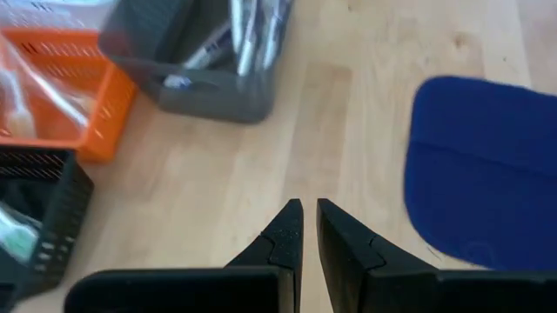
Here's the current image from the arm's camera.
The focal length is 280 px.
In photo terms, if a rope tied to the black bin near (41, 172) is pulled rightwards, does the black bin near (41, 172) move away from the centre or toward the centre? toward the centre
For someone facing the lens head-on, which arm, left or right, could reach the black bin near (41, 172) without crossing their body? right
